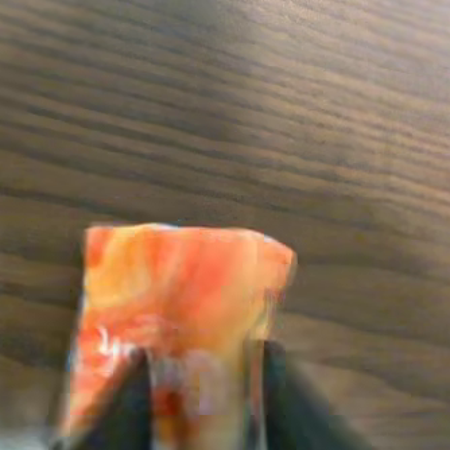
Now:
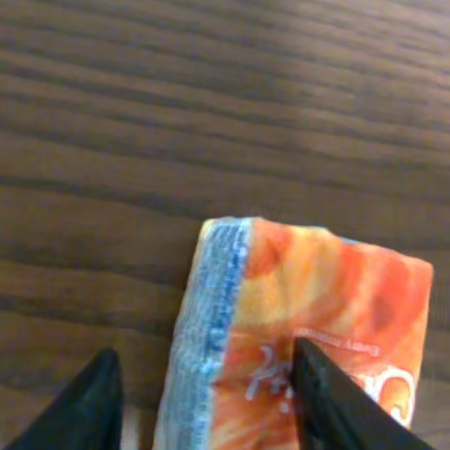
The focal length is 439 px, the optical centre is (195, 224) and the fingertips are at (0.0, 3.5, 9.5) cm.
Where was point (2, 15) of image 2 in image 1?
[21, 66]
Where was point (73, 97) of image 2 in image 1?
[72, 130]
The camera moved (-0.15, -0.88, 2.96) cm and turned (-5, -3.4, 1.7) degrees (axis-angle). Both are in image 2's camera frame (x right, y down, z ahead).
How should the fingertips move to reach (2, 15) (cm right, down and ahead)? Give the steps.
In image 1: (21, 66)
Lens distortion: small
Without the rotation = (21, 66) rotated by (5, 3.4, -1.7) degrees = (40, 30)
Shift in x = 40 - 2 = 38 px
Pixels from centre = 40 - 195 = -155 px
Depth = (focal length · move right - pixels from centre · move ahead) / shift = (439 · (-0.15) - (-155) · 2.96) / 38 = (-65.85 - (-458.8)) / 38 = 392.95 / 38 = 10.3 cm
Right of the camera = (x - centre x) · depth / focal length = (2 - 195) · 10.3 / 439 = -4.5 cm
Down from the camera = (y - centre y) · depth / focal length = (15 - 224) · 10.3 / 439 = -4.9 cm
From the fingertips = (right, down, depth) - fingertips = (-4.5, -4.9, 10.3) - (0.0, 3.5, 9.5) = (-4.5, -8.4, 0.8) cm
If I closed now, would that point be between the fingertips? no
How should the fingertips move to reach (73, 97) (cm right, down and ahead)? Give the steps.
In image 1: (72, 130)
Lens distortion: small
Without the rotation = (72, 130) rotated by (5, 3.4, -1.7) degrees = (94, 94)
Shift in x = 94 - 73 = 21 px
Pixels from centre = 94 - 195 = -101 px
Depth = (focal length · move right - pixels from centre · move ahead) / shift = (439 · (-0.15) - (-101) · 2.96) / 21 = (-65.85 - (-298.96)) / 21 = 233.11 / 21 = 11.1 cm
Right of the camera = (x - centre x) · depth / focal length = (73 - 195) · 11.1 / 439 = -3.1 cm
Down from the camera = (y - centre y) · depth / focal length = (97 - 224) · 11.1 / 439 = -3.2 cm
From the fingertips = (right, down, depth) - fingertips = (-3.1, -3.2, 11.1) - (0.0, 3.5, 9.5) = (-3.1, -6.7, 1.6) cm
If I closed now, would that point be between the fingertips? no
